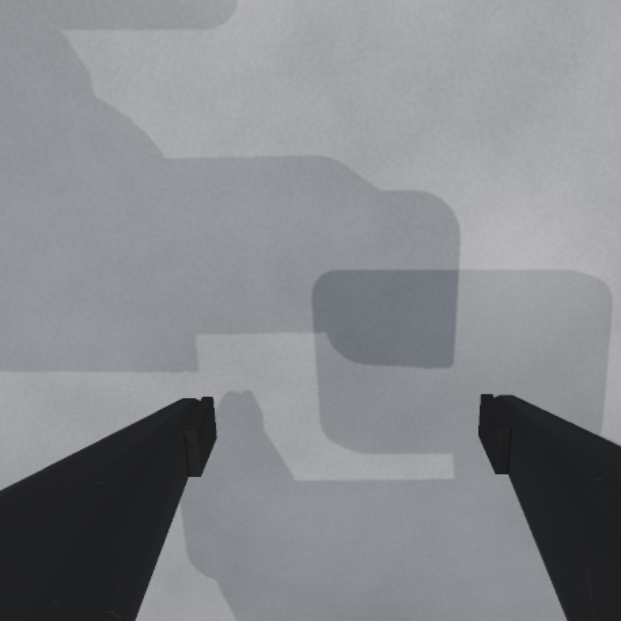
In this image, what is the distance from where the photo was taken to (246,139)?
4.94 inches

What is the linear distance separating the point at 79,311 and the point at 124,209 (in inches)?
1.09

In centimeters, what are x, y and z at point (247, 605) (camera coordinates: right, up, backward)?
(-1.8, -8.4, -16.4)

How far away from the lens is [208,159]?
12.7cm

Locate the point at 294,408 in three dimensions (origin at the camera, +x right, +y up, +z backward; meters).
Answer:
(-0.004, -0.025, -0.144)

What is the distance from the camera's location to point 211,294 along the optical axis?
0.14 m

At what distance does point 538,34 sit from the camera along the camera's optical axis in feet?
0.38

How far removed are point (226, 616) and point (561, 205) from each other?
0.14 metres

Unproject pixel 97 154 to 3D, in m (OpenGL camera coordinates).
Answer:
(-0.046, 0.034, -0.128)

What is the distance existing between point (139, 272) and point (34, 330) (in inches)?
1.20

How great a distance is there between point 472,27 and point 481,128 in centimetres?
2.0

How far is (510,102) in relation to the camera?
0.395ft

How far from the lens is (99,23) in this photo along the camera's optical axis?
0.394 ft

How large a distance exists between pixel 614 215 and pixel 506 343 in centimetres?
3.7

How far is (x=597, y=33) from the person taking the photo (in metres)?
0.12

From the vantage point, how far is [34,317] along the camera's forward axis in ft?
0.46

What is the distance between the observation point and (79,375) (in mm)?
144
